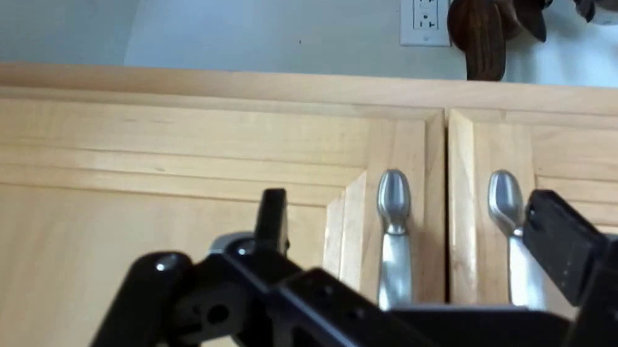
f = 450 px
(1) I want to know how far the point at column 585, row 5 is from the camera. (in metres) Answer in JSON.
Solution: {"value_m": 0.46}
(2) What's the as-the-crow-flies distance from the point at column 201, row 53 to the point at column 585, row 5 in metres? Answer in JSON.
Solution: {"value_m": 0.49}
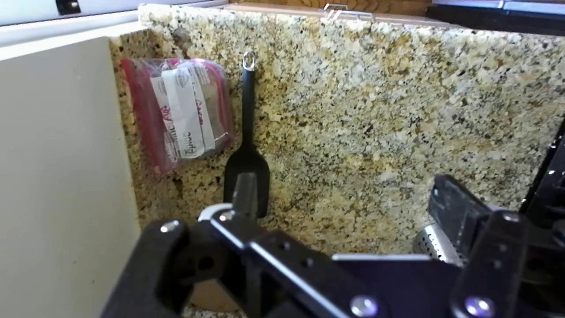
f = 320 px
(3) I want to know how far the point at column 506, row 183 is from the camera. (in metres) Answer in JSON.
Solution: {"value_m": 0.65}
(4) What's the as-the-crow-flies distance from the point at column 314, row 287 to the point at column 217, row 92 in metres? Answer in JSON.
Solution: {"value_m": 0.52}
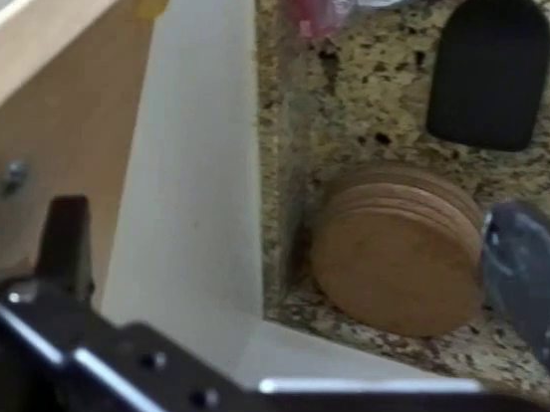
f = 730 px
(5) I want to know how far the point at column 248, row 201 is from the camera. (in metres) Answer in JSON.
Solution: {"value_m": 0.76}
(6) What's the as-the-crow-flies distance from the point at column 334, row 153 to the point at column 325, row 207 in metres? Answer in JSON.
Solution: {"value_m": 0.06}
